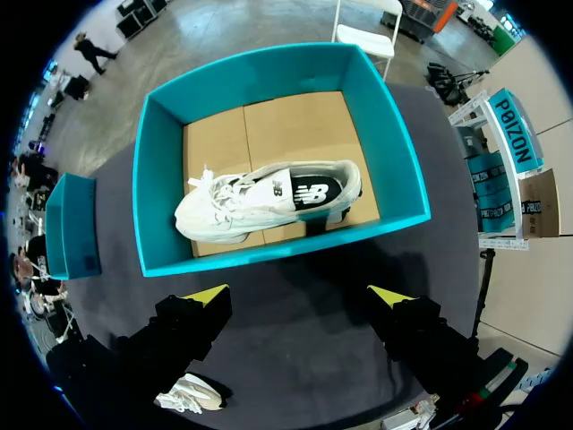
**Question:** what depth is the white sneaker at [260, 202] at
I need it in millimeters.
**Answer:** Approximately 221 millimeters

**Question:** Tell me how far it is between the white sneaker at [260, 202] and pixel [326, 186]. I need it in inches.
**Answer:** Approximately 4.3 inches

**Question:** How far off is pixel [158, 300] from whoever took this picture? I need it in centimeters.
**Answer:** Approximately 31.2 centimeters

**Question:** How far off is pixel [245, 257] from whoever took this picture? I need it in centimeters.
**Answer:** Approximately 17.9 centimeters

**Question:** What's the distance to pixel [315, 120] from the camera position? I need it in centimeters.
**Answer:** Approximately 32.8 centimeters

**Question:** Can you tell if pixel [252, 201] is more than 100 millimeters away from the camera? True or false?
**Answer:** True

